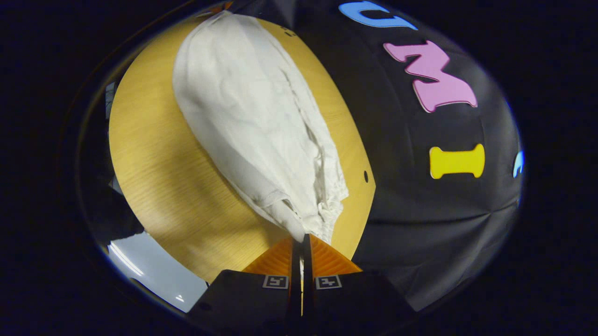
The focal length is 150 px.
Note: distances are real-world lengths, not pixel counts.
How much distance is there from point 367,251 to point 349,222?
46.0 cm

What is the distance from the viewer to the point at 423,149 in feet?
1.851

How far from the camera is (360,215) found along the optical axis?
49.5 centimetres

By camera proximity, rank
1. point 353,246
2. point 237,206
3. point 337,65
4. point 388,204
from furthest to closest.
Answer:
point 388,204
point 337,65
point 353,246
point 237,206

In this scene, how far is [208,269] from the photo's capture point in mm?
108

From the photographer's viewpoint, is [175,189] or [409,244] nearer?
[175,189]

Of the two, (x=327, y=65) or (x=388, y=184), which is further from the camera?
(x=388, y=184)

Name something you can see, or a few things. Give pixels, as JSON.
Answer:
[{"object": "trousers", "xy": [252, 116]}]

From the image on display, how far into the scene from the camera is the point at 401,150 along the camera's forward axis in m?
0.666

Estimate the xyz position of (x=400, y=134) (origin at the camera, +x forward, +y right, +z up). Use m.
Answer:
(0.616, 0.506, 0.217)

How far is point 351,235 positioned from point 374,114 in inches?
25.14

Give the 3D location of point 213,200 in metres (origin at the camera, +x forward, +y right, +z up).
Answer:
(0.144, -0.096, -0.037)

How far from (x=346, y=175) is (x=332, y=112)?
0.259 m

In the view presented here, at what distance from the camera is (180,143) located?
0.122m

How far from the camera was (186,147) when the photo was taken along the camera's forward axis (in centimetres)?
12.8

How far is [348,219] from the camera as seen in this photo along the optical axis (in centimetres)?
40.2

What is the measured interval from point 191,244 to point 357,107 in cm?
83.0

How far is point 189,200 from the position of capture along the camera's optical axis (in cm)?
12.1
